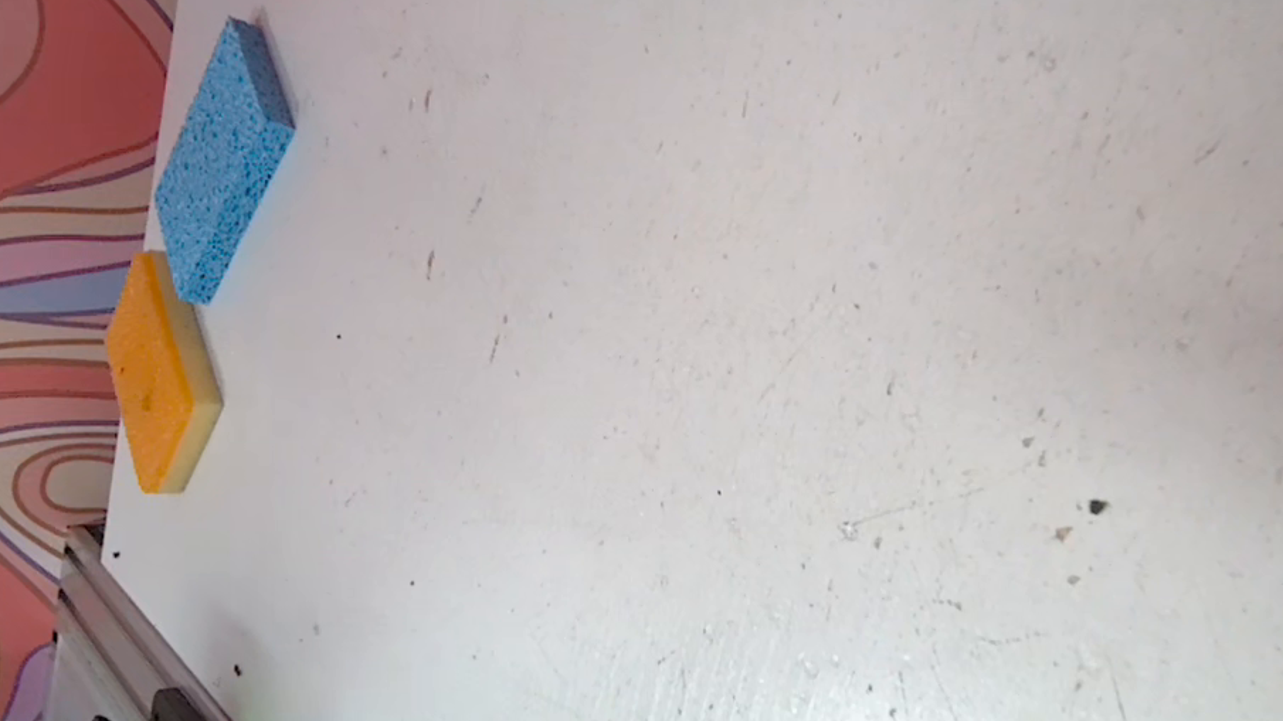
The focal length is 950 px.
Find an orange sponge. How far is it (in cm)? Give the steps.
Location: (162, 381)
Opposite edges: (133, 259), (188, 477)
Size in pixels = √((188 − 133)² + (477 − 259)²) = 225 px
Physical size ≈ 12.5 cm
Depth = focal length × physical size ÷ size in pixels = 950 × 12.5 ÷ 225 = 52.8 cm
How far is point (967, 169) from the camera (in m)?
0.228
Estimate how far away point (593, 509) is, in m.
0.310
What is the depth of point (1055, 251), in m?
0.213
